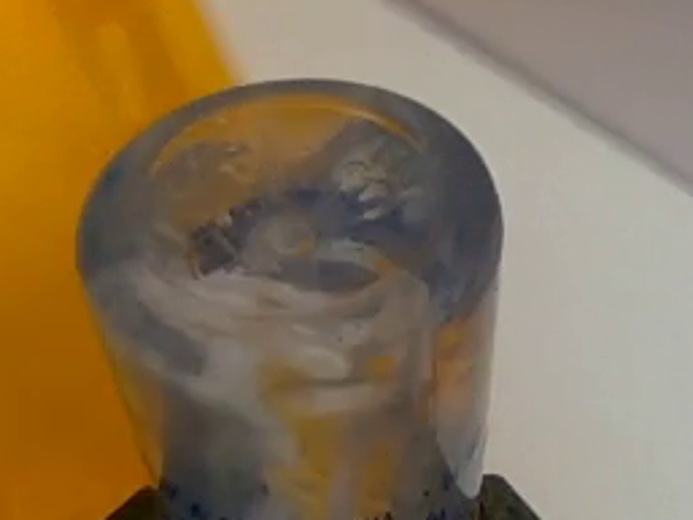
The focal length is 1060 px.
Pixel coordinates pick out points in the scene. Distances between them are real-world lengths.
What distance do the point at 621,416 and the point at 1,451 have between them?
20.5cm

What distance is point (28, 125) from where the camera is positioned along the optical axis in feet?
0.933

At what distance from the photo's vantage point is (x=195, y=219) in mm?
82

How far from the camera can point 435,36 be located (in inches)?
13.34

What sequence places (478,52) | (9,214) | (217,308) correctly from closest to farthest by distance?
(217,308) → (9,214) → (478,52)

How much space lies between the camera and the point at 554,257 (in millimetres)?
354

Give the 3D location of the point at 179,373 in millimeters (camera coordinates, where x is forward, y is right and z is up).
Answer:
(76, -12, -8)

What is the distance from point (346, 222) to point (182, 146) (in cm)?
1.6

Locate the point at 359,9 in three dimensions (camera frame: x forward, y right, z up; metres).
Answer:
(0.331, 0.004, 0.076)

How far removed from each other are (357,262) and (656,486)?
12.65 inches

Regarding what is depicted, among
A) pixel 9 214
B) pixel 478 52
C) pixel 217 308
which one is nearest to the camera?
pixel 217 308

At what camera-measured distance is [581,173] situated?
358mm

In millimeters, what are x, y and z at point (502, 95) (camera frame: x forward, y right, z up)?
(348, 51, 53)

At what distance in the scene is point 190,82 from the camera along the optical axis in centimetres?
27.1

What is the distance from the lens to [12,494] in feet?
0.939

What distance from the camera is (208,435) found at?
0.263 ft

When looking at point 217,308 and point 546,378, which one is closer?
point 217,308

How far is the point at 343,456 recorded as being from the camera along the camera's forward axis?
0.081 m

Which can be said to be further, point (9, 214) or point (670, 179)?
point (670, 179)

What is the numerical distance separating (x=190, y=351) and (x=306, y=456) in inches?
0.51

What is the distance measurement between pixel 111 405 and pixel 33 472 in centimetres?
2.8

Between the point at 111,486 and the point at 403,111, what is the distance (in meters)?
0.232
